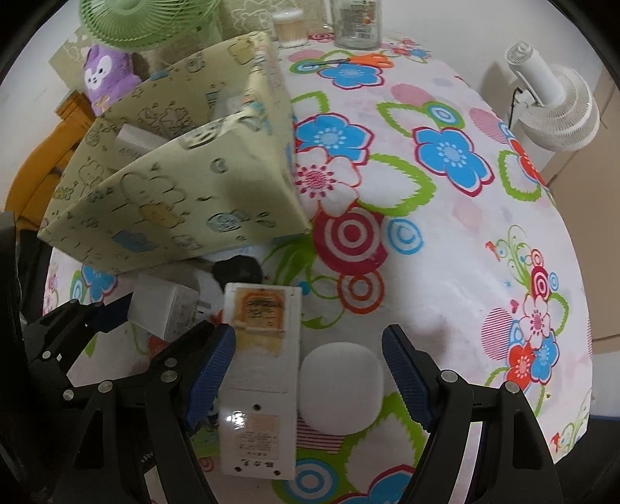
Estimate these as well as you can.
Input: quick check: the surface at (373, 95) or the surface at (307, 335) closer to cam?
Output: The surface at (307, 335) is in front.
Input: Guess how far the surface at (248, 252) is from the lens. (Unit: cm)
Output: Depth: 16.4 cm.
Input: How far off is the surface at (319, 71) from the surface at (373, 95) (cm)?
Output: Approximately 9.6 cm.
Input: What's the as-the-crow-flies distance from the surface at (230, 239) to the surface at (307, 335) (cm)?
Output: My estimate is 7.5 cm.
